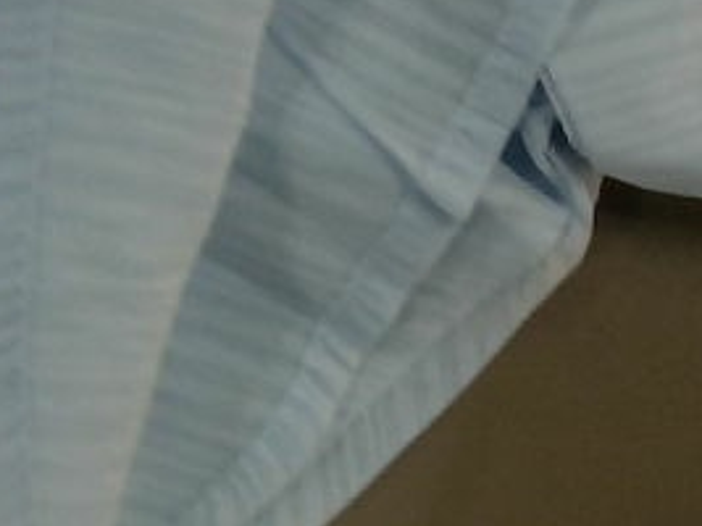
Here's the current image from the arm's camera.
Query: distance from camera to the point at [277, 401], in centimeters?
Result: 19.9 centimeters
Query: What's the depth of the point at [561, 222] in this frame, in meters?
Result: 0.199 meters
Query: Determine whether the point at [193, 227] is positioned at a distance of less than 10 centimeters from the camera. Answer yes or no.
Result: No
